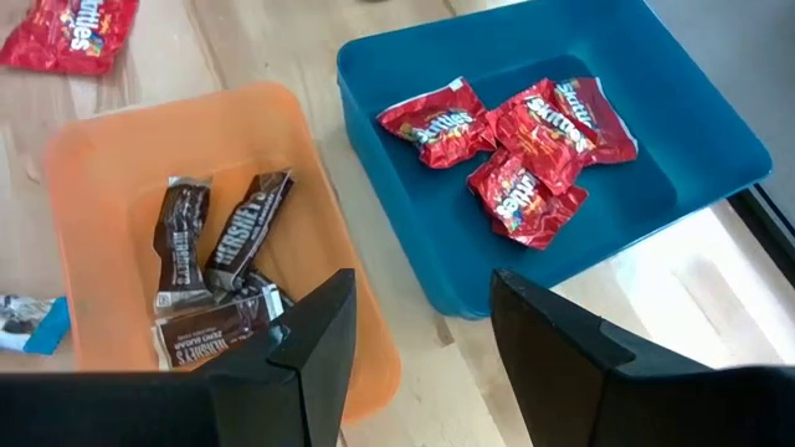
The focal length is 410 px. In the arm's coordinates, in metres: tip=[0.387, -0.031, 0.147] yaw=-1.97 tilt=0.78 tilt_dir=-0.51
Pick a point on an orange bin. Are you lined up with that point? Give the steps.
Orange bin: pixel (87, 153)
Going straight down, the gripper lands at: (398, 336)
Offset right in the picture ~ -0.168 m
Offset up in the picture ~ 0.093 m
Picture right, in the arm's axes = (cos(yaw), sin(yaw)) = (cos(-1.97), sin(-1.97)) = (-0.389, -0.921)
Picture up, in the arm's axes = (-sin(yaw), cos(yaw)) = (0.921, -0.389)
Move = offset right * picture right + offset up * picture up = -0.168 * (-0.389, -0.921) + 0.093 * (0.921, -0.389) = (0.151, 0.119) m
Target = tip + move = (0.387, -0.031) + (0.151, 0.119) = (0.538, 0.088) m
Distance to move = sqrt(0.151**2 + 0.119**2) = 0.192 m
Lined up (within 0.02 m)? 0.192 >= 0.02, so no
